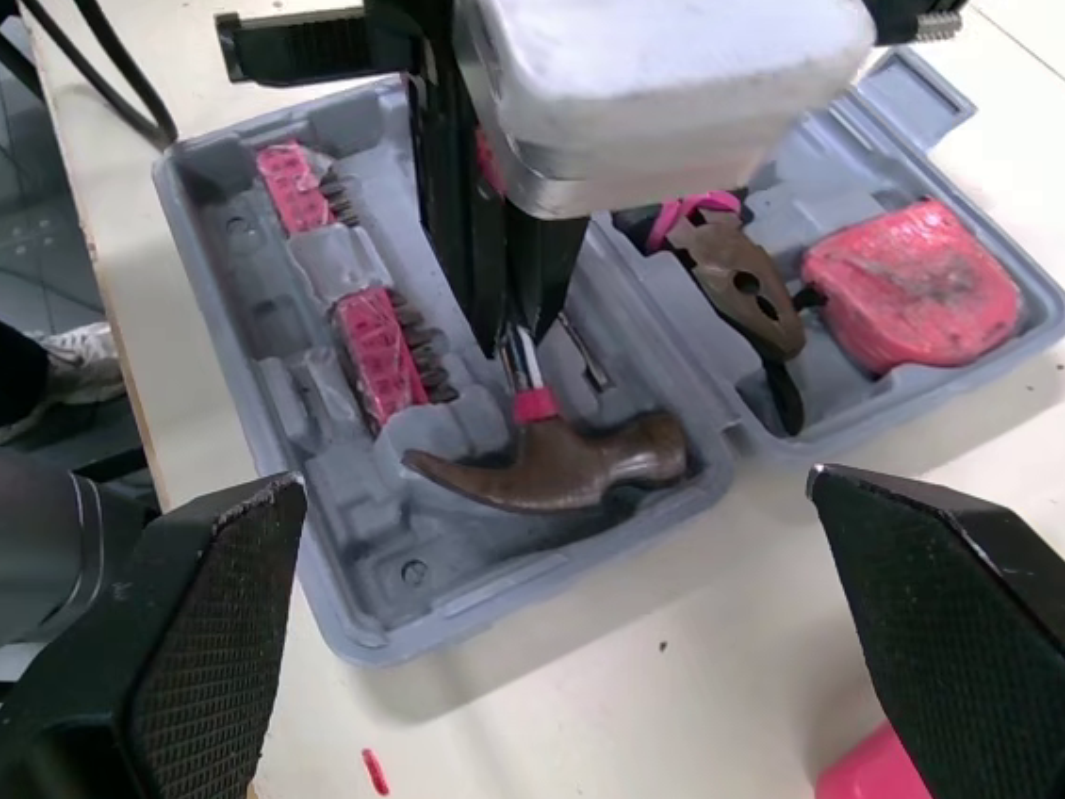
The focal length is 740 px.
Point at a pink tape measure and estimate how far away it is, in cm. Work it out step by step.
Pixel: (911, 283)
Edges: (834, 334), (988, 251)
Size in the image = sqrt((988 - 834)^2 + (334 - 251)^2) = 175 px
Physical size: about 5.8 cm
Depth = focal length * physical size / size in the image = 740 * 5.8 / 175 = 24.5 cm
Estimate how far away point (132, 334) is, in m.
0.253
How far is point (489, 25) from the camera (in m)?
0.083
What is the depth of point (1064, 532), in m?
0.206
